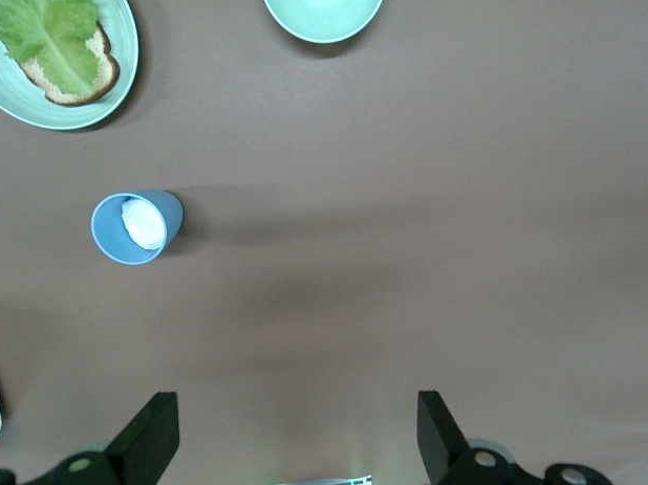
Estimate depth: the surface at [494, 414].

I'd say 63.8 cm.

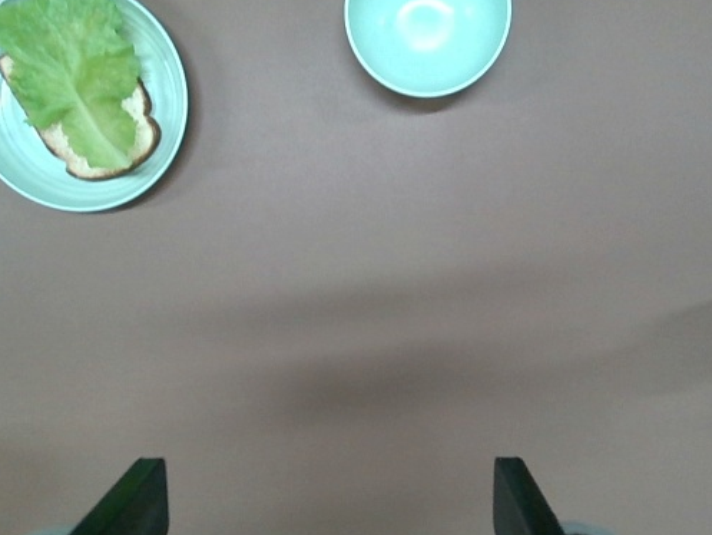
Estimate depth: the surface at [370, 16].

I'd say 47.8 cm.

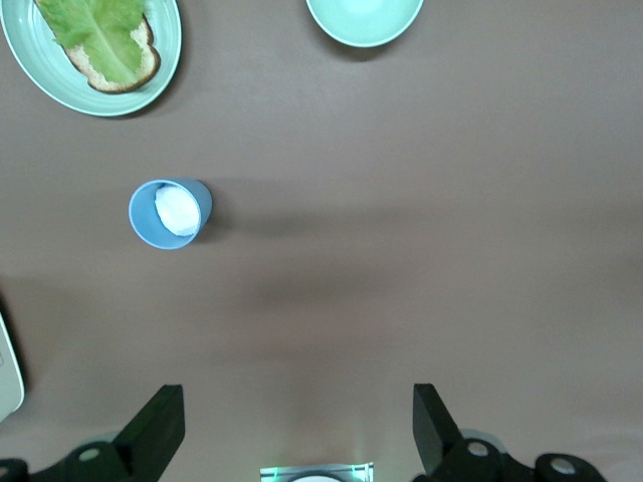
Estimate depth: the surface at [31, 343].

I'd say 58.0 cm.

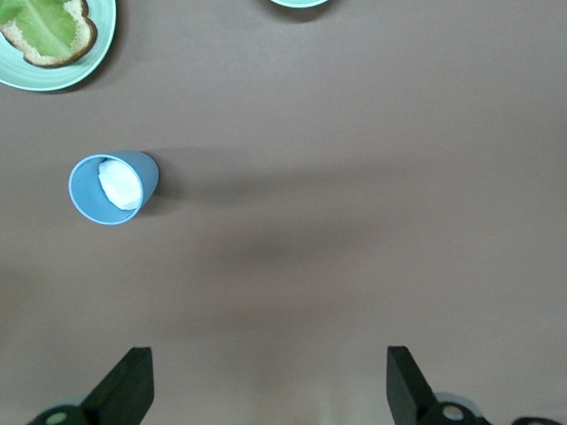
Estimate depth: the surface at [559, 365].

I'd say 63.5 cm.

